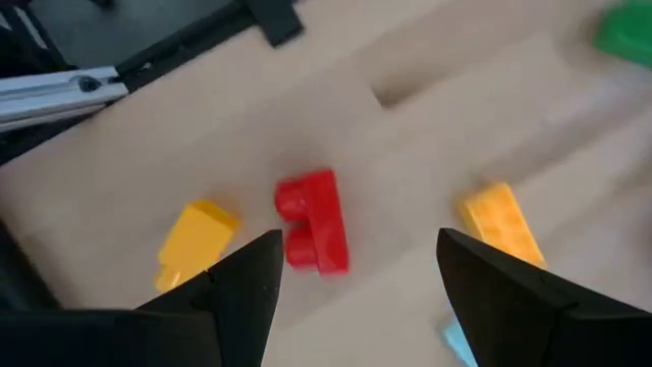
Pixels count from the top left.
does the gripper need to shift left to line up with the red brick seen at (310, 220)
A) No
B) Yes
B) Yes
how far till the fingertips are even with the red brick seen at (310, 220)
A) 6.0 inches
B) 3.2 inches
B) 3.2 inches
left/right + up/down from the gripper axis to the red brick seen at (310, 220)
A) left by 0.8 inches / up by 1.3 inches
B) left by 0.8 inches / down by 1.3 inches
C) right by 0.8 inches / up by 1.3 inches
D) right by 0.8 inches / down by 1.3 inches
B) left by 0.8 inches / down by 1.3 inches
